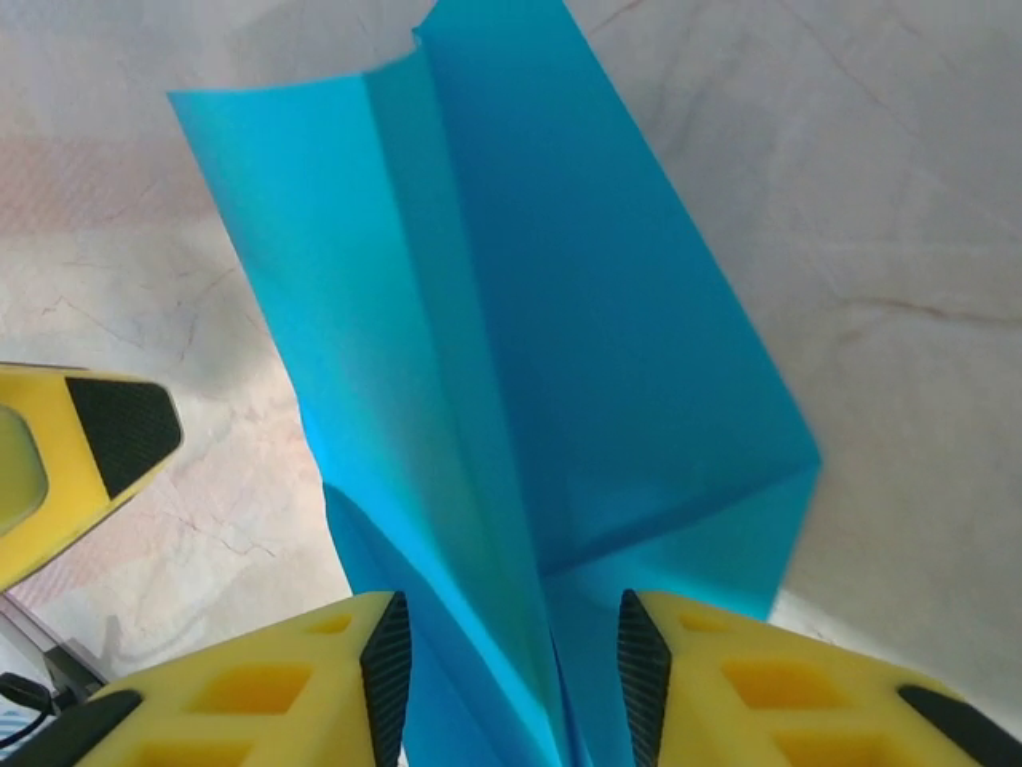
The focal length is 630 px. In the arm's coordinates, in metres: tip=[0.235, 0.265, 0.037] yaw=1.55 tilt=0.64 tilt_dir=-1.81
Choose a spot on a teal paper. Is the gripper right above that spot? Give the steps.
Teal paper: pixel (551, 419)
Spot straight below the gripper: (592, 548)
Error right in the picture ≈ -0.008 m
Error up in the picture ≈ 0.022 m
Picture right, in the arm's axes = (cos(yaw), sin(yaw)) = (cos(1.55), sin(1.55)) = (0.021, 1.000)
Picture up, in the arm's axes = (-sin(yaw), cos(yaw)) = (-1.000, 0.021)
Move = error right × picture right + error up × picture up = -0.008 × (0.021, 1.000) + 0.022 × (-1.000, 0.021) = (-0.022, -0.008) m
New position = tip + move = (0.235, 0.265) + (-0.022, -0.008) = (0.213, 0.257) m
Distance to move = √((-0.022)² + (-0.008)²) = 0.023 m
Lined up (within 0.02 m)? 0.023 ≥ 0.02, so no
